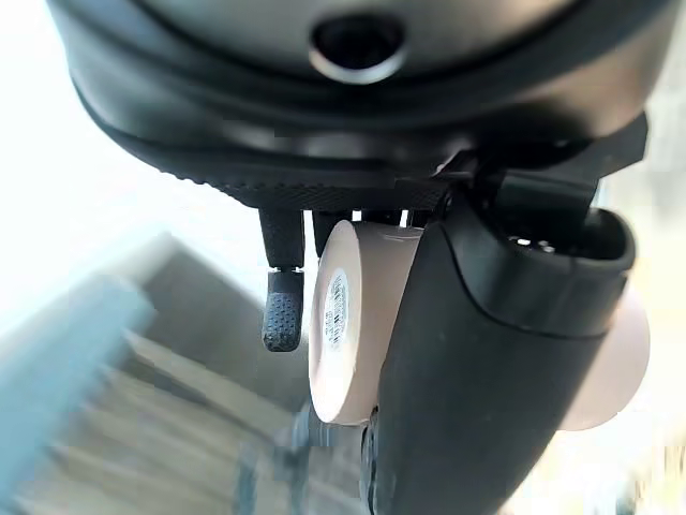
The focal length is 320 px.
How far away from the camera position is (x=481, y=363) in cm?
6.5

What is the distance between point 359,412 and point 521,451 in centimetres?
4.3

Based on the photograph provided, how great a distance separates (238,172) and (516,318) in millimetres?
58

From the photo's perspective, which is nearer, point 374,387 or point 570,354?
point 570,354

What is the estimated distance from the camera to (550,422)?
6.8 cm

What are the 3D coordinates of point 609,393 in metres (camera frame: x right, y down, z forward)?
(0.073, 0.036, 0.095)

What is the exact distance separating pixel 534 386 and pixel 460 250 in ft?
0.101

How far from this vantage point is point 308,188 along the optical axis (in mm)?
84

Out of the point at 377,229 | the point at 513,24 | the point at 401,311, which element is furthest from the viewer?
the point at 377,229

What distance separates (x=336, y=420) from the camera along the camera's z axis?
0.333 feet

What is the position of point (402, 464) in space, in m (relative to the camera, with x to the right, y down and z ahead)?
(0.011, 0.048, 0.081)

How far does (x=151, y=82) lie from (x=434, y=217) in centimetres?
5.4

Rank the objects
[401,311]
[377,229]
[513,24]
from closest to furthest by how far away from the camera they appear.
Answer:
[513,24] < [401,311] < [377,229]

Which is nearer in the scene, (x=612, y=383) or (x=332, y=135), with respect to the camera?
(x=332, y=135)

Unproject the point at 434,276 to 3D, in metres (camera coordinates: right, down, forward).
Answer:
(0.016, 0.001, 0.067)

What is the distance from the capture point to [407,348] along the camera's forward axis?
0.247ft

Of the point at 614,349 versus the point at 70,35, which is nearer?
the point at 70,35

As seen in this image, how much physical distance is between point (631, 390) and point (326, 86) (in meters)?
0.121

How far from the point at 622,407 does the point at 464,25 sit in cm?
11.7

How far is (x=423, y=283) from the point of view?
2.76 inches

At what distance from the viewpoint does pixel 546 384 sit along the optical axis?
63 millimetres

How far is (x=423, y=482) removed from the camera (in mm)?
80

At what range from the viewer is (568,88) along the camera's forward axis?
0.156ft
